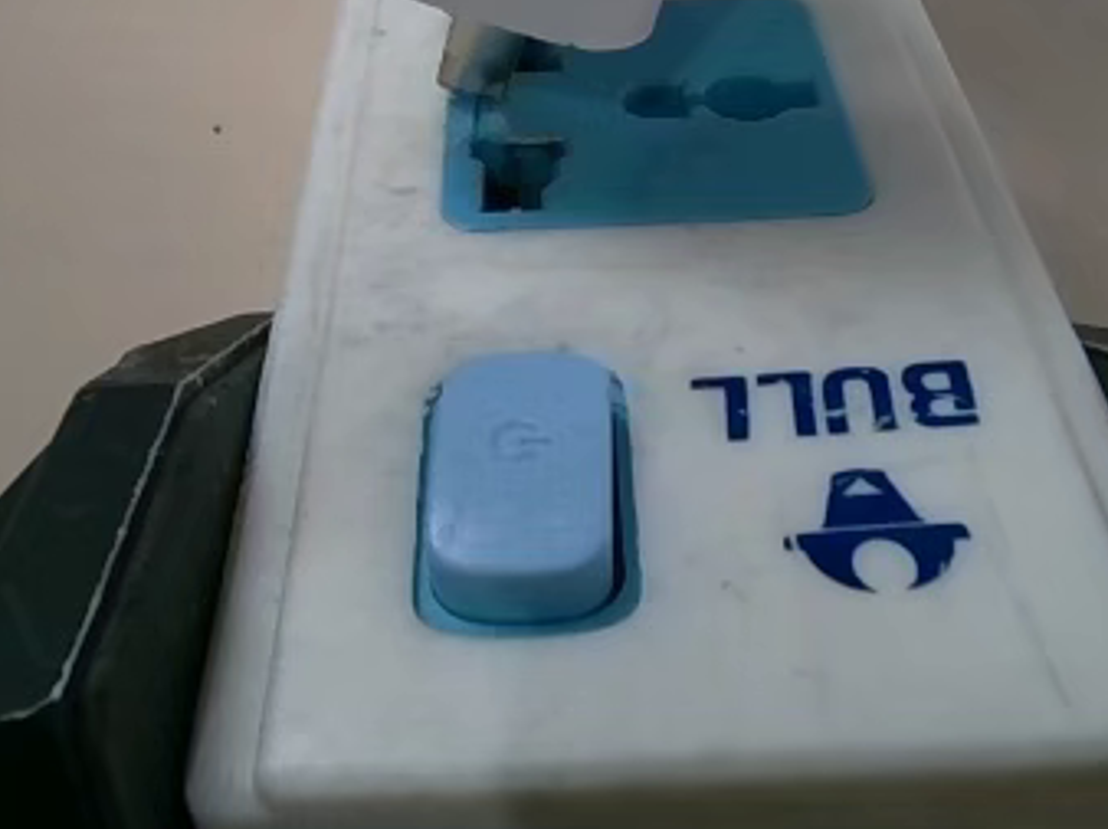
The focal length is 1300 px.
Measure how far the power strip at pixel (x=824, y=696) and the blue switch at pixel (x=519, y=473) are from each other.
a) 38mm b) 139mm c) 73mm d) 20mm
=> d
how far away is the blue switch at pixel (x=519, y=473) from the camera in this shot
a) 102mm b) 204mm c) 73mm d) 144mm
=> c
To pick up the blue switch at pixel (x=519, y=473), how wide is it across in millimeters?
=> 11mm
